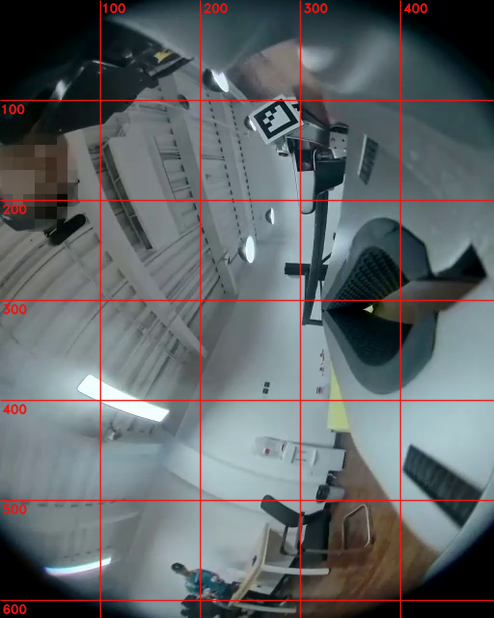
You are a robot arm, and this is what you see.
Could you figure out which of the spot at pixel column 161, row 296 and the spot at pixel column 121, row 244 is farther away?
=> the spot at pixel column 161, row 296
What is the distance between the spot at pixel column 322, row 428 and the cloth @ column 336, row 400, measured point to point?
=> Estimated: 174 centimetres.
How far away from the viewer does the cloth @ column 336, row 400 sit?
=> Around 69 centimetres.
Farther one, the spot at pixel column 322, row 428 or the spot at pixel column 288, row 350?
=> The spot at pixel column 288, row 350 sits farther back.
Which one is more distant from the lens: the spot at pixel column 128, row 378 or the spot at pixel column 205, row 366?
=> The more distant is the spot at pixel column 205, row 366.
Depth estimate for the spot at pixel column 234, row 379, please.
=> I'd estimate 249 centimetres.
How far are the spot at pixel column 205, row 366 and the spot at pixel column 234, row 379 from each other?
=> Estimated: 65 centimetres.
